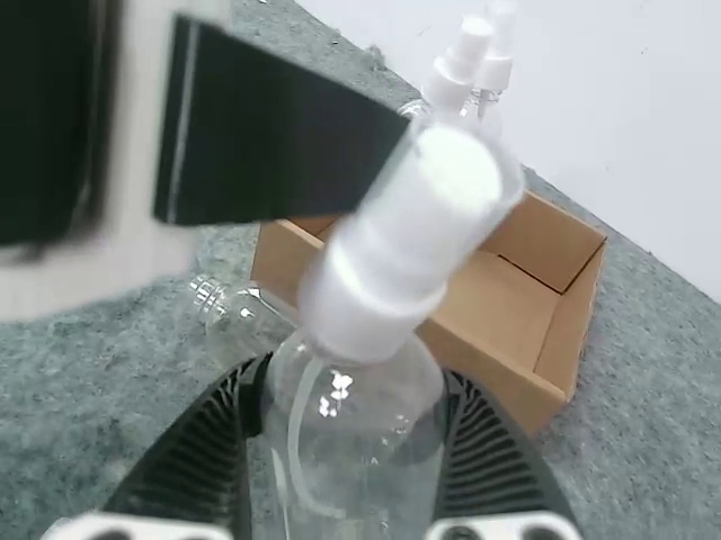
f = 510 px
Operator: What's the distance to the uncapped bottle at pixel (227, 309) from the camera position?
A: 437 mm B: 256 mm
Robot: B
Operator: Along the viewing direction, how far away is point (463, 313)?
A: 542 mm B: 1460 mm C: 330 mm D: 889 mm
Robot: C
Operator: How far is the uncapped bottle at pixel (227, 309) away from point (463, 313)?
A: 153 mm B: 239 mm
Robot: A
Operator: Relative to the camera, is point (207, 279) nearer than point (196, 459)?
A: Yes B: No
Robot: B
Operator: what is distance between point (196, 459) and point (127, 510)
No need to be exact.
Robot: 14 mm
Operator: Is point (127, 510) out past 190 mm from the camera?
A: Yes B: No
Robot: B
